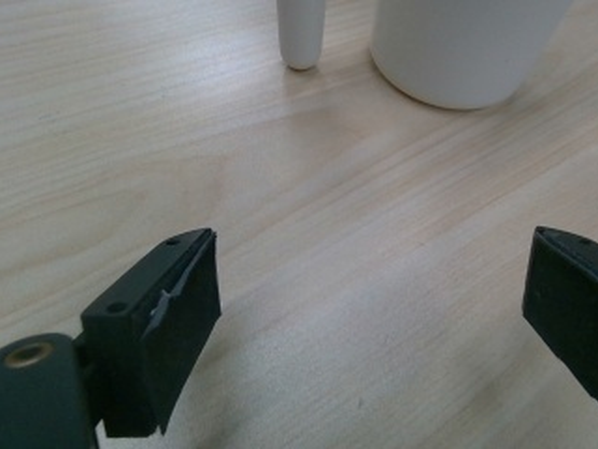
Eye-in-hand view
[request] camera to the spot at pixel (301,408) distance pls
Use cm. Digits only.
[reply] 10.5
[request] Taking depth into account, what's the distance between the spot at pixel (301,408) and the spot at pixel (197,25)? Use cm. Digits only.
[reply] 16.7
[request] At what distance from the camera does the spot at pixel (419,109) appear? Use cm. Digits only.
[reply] 16.6
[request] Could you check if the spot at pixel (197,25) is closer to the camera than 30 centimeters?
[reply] yes
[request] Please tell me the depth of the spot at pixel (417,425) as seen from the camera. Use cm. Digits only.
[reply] 10.3
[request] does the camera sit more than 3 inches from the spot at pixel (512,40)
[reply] yes
